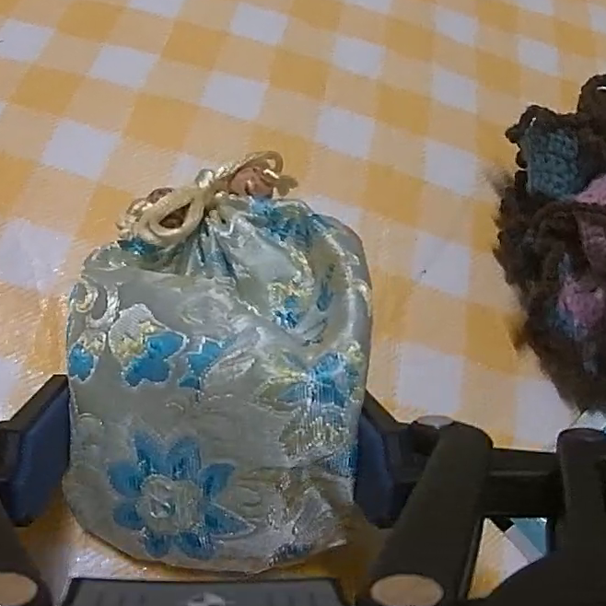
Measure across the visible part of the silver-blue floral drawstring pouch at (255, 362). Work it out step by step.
True size ≈ 6.0 cm
Opposite edges: (66, 359), (369, 365)
Size in the image = √((369 - 66)² + (365 - 359)²) = 303 px
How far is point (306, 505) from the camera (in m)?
0.122
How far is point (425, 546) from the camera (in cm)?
6.9
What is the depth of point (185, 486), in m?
0.124
